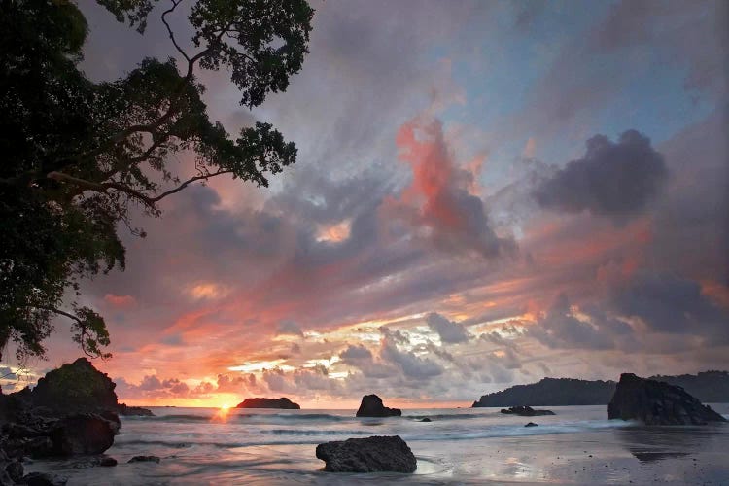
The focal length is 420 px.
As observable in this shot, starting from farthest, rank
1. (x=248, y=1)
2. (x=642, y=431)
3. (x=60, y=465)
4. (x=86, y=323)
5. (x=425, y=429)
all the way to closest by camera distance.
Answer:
(x=425, y=429) > (x=642, y=431) > (x=60, y=465) > (x=86, y=323) > (x=248, y=1)

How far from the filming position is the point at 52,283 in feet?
51.2

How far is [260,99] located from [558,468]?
2071 cm

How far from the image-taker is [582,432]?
49219 millimetres

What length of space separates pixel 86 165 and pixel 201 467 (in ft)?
54.0

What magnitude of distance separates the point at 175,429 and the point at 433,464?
5624cm

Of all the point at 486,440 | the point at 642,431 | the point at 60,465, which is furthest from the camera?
the point at 642,431

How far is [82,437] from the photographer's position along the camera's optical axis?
2466 centimetres

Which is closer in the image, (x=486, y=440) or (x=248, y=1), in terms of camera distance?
(x=248, y=1)

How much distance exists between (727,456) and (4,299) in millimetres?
34962

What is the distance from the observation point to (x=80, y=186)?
567 inches

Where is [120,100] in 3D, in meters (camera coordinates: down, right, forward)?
(-5.01, -8.60, 14.80)

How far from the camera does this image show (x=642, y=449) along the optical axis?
89.2 feet

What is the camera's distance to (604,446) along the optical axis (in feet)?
98.7

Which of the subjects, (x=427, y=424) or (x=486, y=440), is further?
(x=427, y=424)

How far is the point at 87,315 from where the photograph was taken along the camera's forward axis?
1725cm

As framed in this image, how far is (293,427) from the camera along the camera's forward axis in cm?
7181

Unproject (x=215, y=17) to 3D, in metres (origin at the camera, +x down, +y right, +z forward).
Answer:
(-7.45, -4.92, 13.86)

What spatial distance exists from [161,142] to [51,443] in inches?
795

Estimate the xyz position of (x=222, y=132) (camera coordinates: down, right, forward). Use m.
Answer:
(-4.06, -5.24, 15.48)

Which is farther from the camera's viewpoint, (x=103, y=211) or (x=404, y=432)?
(x=404, y=432)

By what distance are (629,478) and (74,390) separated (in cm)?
2123

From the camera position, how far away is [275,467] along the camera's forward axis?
21859 mm
